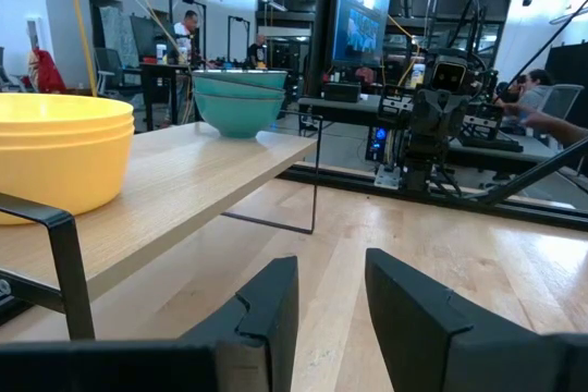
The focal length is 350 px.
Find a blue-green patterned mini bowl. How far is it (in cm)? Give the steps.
Location: (239, 115)
Opposite edges: (200, 113), (275, 118)
Size in the image = sqrt((275 - 200)**2 + (118 - 113)**2) = 75 px
Physical size ~ 9.7 cm
Depth = focal length * physical size / size in the image = 350 * 9.7 / 75 = 45.3 cm
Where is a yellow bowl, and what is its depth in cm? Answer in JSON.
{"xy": [66, 175], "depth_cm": 20.2}
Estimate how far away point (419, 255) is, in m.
0.54
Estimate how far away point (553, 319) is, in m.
0.41
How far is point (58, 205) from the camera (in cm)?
20.8
